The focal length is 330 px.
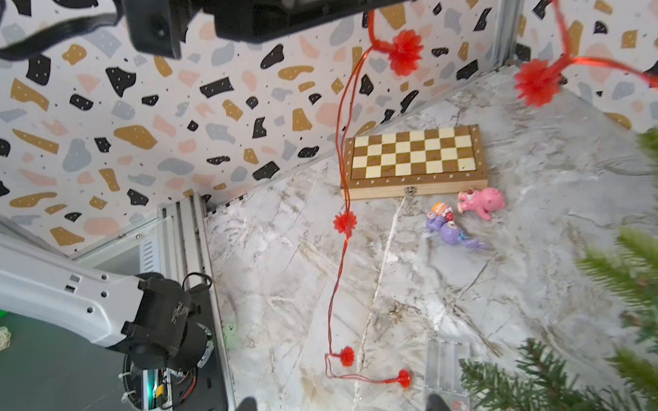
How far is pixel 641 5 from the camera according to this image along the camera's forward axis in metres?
0.481

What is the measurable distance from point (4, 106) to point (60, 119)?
63mm

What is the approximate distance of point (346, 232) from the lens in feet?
1.781

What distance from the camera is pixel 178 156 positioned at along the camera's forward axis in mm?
649

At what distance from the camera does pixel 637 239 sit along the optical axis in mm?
185

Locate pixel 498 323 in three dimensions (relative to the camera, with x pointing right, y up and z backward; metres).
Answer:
(0.219, -0.143, -0.414)

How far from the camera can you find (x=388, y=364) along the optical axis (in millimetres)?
419

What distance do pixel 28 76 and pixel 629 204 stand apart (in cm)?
87.4

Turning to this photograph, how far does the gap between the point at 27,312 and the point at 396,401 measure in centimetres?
39.7

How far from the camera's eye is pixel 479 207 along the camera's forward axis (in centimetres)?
50.2

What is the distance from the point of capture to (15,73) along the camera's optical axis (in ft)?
1.607

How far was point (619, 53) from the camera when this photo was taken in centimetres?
53.2

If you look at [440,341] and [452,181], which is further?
[452,181]

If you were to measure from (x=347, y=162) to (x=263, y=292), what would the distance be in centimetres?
25.6

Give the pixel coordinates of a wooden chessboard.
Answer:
(414, 156)

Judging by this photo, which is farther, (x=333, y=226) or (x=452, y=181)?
(x=333, y=226)

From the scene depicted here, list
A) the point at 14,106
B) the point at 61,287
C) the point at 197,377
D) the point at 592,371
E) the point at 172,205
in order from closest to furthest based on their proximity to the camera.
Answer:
1. the point at 61,287
2. the point at 592,371
3. the point at 197,377
4. the point at 14,106
5. the point at 172,205

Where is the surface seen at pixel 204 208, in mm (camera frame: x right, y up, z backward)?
(-256, -9, -704)
